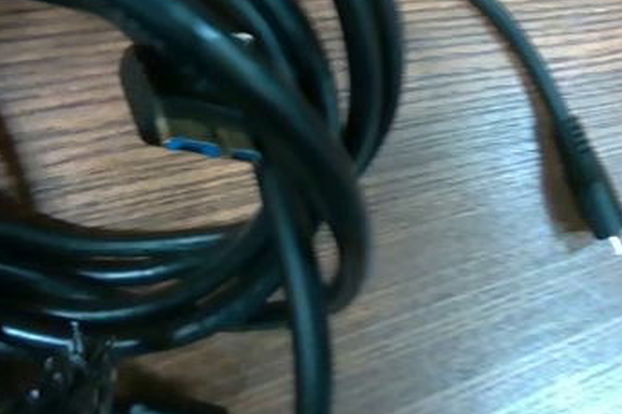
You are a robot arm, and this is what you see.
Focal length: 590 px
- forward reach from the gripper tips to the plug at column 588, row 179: 3.6 in.
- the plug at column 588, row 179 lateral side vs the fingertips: Right.
